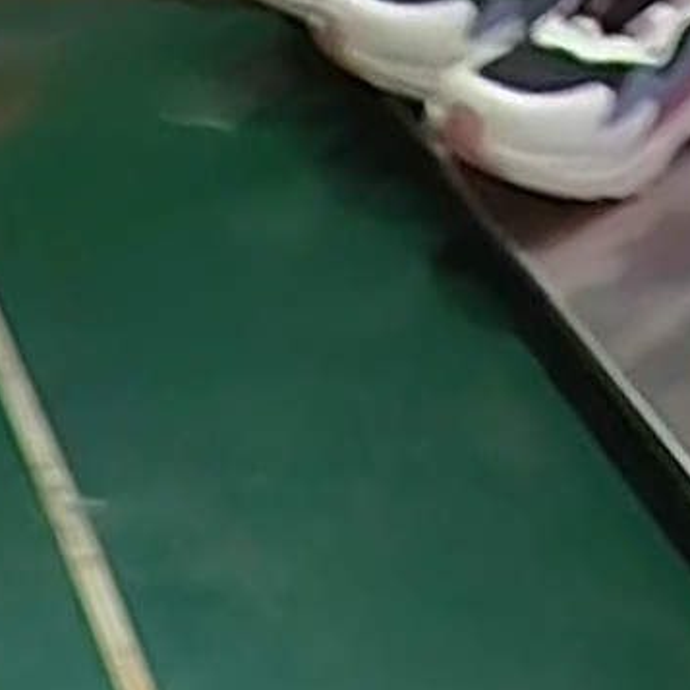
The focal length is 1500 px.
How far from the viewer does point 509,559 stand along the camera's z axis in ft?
1.874

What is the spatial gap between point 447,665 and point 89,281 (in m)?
0.335

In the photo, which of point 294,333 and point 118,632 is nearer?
point 118,632

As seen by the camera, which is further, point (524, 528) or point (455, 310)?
point (455, 310)

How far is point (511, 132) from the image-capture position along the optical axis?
725 mm

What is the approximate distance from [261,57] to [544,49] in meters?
0.309

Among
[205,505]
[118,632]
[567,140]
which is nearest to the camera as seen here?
[118,632]

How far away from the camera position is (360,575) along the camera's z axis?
1.847ft

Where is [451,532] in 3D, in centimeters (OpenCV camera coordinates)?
(4.2, 7.3, 58.3)

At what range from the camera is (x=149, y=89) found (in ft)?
3.393

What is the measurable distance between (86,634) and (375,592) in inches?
4.25

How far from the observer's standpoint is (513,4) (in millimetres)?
823

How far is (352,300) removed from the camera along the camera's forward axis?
2.530 feet

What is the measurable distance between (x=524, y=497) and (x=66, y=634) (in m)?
0.193

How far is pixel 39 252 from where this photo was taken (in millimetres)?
796

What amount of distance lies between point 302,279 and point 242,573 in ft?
0.828

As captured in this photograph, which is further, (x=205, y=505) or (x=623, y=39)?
(x=623, y=39)

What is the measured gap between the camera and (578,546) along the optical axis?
1.916 feet

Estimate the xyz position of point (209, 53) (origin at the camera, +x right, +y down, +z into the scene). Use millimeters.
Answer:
(-89, -190, 1023)

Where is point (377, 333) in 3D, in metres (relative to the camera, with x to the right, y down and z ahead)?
(0.016, -0.005, 0.739)

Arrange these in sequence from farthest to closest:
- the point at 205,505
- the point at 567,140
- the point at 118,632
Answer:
the point at 567,140 → the point at 205,505 → the point at 118,632

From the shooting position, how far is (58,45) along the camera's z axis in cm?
101.0

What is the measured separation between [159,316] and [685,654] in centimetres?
32.7
